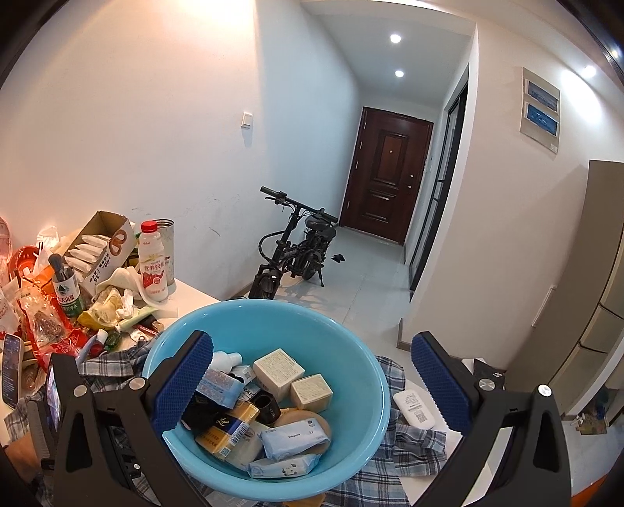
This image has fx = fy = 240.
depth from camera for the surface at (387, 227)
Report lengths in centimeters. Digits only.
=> 390.0
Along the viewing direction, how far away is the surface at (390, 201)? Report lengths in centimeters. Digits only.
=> 373.8
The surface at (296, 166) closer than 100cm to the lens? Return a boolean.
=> False
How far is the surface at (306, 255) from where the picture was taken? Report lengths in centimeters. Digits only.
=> 189.9
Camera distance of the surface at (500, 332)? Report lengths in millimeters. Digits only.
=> 1238
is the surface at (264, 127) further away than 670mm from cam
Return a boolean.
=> True
